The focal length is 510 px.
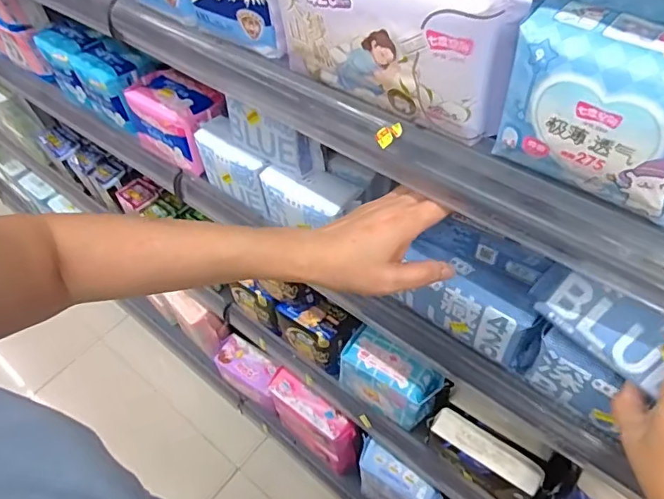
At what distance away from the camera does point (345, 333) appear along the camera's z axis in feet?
2.62

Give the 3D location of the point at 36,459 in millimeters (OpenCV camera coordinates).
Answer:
(-147, 104, 255)

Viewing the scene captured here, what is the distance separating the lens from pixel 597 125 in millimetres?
277

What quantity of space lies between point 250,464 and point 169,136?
89.9cm

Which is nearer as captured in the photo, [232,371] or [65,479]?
[65,479]

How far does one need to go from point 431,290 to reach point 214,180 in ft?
1.06

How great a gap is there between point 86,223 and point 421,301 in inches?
12.22

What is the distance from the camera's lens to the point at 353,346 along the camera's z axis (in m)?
0.77

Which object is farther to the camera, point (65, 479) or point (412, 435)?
point (412, 435)

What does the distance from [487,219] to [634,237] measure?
9.0 cm

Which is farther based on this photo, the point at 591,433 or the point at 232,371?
the point at 232,371

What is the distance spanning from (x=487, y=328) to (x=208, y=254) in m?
0.26

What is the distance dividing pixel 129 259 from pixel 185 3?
25.6 cm

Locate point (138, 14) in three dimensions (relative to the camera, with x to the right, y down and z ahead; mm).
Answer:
(-195, -236, 515)

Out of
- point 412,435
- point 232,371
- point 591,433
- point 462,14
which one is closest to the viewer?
point 462,14

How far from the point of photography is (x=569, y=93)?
277mm

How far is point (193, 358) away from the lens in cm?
130.3

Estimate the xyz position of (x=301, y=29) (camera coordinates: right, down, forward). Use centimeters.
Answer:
(-2.3, -16.4, 38.1)

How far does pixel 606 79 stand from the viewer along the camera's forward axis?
0.26 m

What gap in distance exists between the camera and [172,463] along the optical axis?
151.2 cm

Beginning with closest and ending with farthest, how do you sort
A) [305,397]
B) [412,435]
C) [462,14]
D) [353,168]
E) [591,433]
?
1. [462,14]
2. [591,433]
3. [353,168]
4. [412,435]
5. [305,397]

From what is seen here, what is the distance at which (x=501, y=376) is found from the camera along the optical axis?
506 mm

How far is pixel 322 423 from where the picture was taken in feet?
3.18
